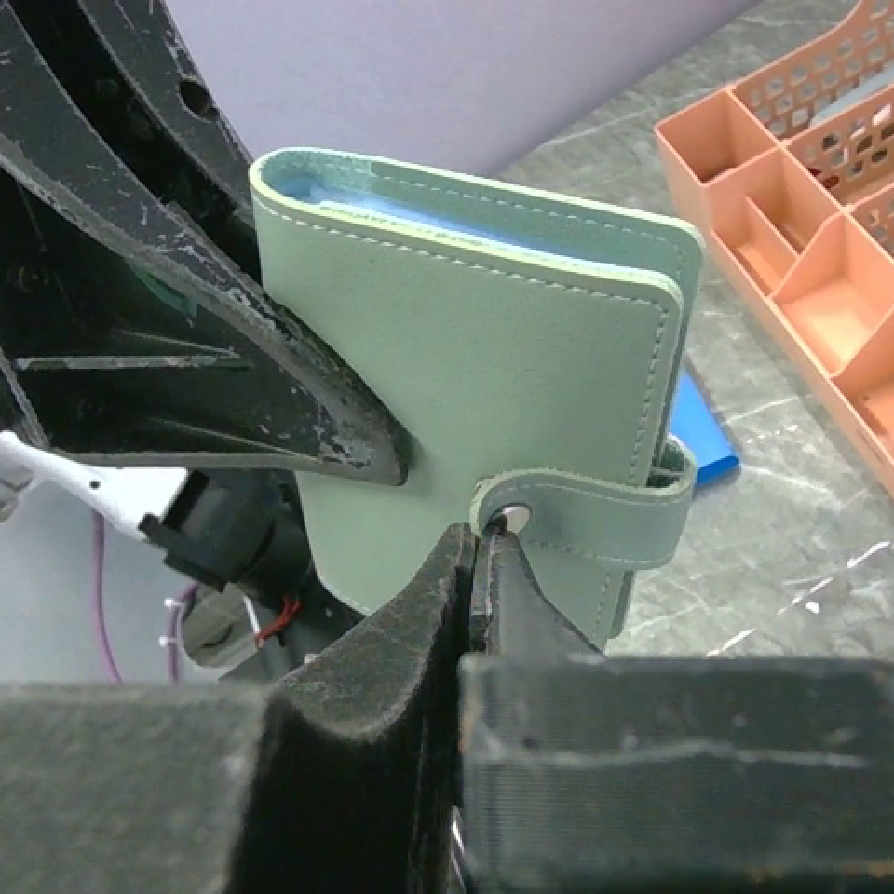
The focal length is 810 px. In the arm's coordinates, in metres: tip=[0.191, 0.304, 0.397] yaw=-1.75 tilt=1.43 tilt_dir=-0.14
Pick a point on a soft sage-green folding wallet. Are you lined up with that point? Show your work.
Soft sage-green folding wallet: pixel (494, 352)
Where the gripper would land if lowered vertically: (715, 813)
Offset right in the picture ~ 0.013 m, after correcting for the viewing angle (in raw pixels, the point is left of the landing spot)
Offset up in the picture ~ 0.021 m
Picture right, in the arm's axes = (cos(yaw), sin(yaw)) = (cos(-1.75), sin(-1.75)) = (-0.178, -0.984)
Picture up, in the arm's axes = (-sin(yaw), cos(yaw)) = (0.984, -0.178)
Move = offset right * picture right + offset up * picture up = 0.013 * (-0.178, -0.984) + 0.021 * (0.984, -0.178) = (0.018, -0.017) m
Goal = tip + move = (0.191, 0.304) + (0.018, -0.017) = (0.209, 0.287) m
Length of the move = sqrt(0.018**2 + (-0.017)**2) = 0.025 m
Lined up (within 0.02 m)? 0.025 >= 0.02, so no
